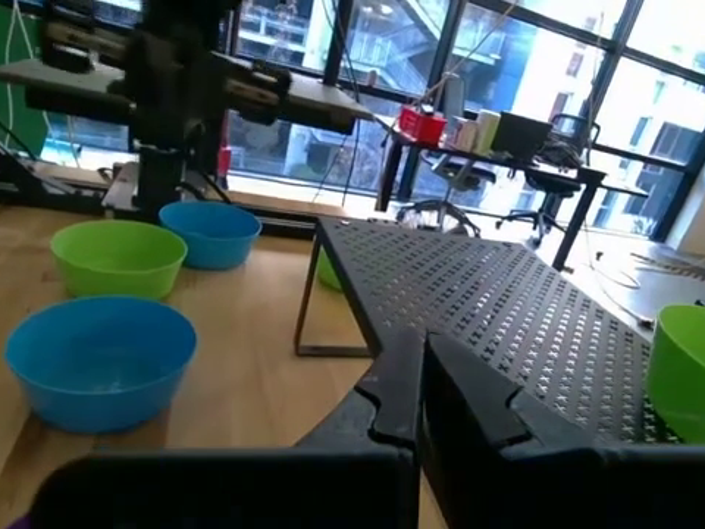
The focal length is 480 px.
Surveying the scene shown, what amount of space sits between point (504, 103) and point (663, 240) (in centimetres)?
229.5

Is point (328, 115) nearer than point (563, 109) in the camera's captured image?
Yes

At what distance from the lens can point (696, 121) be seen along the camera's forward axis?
397.9cm

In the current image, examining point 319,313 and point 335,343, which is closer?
point 335,343

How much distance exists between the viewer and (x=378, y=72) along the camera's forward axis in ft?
11.209

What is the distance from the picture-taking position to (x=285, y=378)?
0.425 metres

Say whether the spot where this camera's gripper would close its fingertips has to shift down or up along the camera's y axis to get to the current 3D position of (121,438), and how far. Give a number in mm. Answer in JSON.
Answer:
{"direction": "down", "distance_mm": 100}

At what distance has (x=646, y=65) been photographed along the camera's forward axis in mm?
3694

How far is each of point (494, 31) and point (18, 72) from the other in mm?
3193

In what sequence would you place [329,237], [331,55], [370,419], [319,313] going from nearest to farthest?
1. [370,419]
2. [329,237]
3. [319,313]
4. [331,55]

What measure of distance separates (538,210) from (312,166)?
5.722ft

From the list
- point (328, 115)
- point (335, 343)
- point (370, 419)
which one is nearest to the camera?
point (370, 419)

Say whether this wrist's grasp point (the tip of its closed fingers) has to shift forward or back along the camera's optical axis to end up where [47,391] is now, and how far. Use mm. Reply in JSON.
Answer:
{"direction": "forward", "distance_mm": 193}

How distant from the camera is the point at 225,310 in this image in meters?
0.501

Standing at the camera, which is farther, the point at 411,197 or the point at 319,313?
the point at 411,197

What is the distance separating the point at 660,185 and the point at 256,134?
3.638m

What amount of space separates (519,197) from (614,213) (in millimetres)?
1407

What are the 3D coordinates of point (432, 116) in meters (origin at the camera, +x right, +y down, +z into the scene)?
(0.417, -0.765, 2.446)

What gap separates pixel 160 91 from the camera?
0.361m

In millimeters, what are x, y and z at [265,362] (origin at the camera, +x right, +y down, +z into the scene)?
(-79, 89, 438)

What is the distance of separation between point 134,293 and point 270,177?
3043 mm

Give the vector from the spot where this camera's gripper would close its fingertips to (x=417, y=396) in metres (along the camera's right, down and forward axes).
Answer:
(-0.007, 0.001, -0.037)

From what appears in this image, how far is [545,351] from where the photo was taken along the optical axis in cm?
28.3

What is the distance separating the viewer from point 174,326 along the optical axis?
0.397m

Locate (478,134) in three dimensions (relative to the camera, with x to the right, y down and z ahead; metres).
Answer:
(0.694, -0.716, 2.585)

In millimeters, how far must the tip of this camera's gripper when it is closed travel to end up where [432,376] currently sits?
22

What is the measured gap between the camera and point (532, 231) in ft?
11.941
